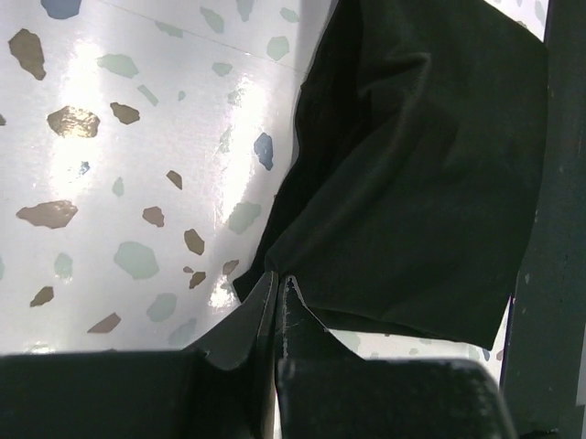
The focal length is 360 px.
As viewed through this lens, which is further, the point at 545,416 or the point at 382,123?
the point at 545,416

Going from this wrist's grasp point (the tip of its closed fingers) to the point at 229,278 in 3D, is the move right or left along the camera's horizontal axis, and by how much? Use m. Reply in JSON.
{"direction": "left", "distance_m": 0.028}

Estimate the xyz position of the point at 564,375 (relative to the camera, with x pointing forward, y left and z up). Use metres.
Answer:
(0.332, -0.250, -0.144)

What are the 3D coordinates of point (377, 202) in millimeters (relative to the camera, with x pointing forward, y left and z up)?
(205, -45, 11)

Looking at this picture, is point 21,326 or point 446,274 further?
point 446,274

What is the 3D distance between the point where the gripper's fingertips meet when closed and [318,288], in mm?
53

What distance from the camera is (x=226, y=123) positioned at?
18.3cm

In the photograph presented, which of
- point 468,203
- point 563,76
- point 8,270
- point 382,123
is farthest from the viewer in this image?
point 563,76

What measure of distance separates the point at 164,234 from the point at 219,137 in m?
0.056

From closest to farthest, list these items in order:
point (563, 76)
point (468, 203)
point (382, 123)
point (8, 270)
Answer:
point (8, 270), point (382, 123), point (468, 203), point (563, 76)

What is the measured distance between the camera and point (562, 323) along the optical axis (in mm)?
326

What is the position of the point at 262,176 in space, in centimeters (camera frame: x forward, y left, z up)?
(19.3, 2.0, 2.5)

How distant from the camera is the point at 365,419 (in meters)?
0.030

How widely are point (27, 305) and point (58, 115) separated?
3.21 inches

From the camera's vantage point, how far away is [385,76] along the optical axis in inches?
7.32

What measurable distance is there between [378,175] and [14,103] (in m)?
0.165

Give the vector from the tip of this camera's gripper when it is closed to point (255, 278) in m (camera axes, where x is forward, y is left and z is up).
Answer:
(0.043, 0.015, -0.006)

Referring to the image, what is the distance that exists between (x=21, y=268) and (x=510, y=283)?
0.292m

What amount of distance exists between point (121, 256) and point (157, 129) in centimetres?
6.2

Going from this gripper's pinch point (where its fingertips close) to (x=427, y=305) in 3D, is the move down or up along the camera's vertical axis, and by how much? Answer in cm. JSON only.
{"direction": "down", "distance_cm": 3.0}

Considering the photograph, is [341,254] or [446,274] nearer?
[341,254]

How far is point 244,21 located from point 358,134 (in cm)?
8.4

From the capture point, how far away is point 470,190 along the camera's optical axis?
0.769 feet

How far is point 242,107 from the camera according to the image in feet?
0.611

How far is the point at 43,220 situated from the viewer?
15.0cm

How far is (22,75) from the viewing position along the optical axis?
0.473 ft

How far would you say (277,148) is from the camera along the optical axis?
0.196 meters
